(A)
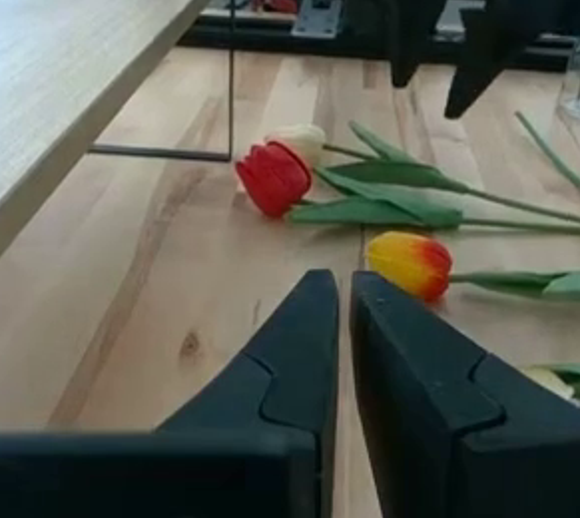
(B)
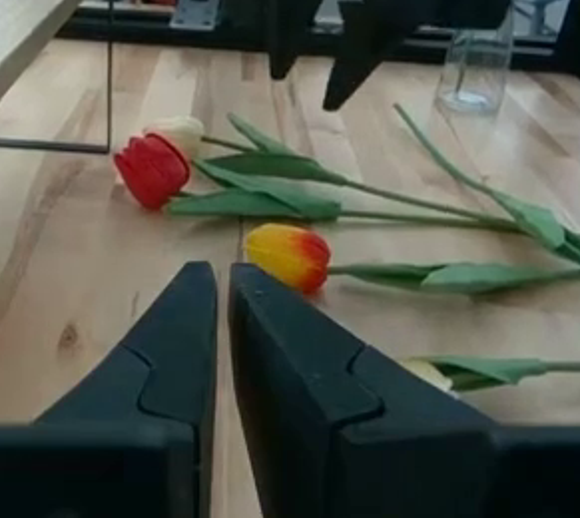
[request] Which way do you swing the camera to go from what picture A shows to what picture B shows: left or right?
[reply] right
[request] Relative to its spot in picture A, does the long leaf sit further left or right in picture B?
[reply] left
